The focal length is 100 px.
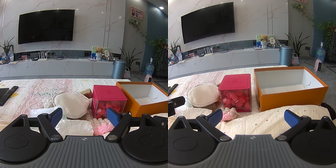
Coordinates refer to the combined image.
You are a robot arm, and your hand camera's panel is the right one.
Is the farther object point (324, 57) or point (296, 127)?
point (324, 57)

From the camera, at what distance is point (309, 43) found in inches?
78.50

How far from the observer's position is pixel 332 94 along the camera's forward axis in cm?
100.5

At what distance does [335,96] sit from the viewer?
953 millimetres

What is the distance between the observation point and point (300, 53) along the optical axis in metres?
2.13

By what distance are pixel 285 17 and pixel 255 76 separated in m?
2.02

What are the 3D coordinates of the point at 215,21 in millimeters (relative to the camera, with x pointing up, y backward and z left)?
(1254, -1533, 719)

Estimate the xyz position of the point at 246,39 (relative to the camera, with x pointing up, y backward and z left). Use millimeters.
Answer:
(932, -1904, 124)

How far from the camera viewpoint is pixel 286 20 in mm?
1697

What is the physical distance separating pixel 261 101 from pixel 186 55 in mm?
2395

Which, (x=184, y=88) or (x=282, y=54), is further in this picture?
(x=282, y=54)

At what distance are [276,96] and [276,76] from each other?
0.21 meters

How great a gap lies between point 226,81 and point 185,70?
203.9 cm

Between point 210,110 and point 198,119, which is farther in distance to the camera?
point 210,110

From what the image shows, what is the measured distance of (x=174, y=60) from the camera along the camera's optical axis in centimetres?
173.3

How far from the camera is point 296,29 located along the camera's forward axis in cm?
180.6

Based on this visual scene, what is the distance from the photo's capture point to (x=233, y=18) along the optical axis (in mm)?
1551

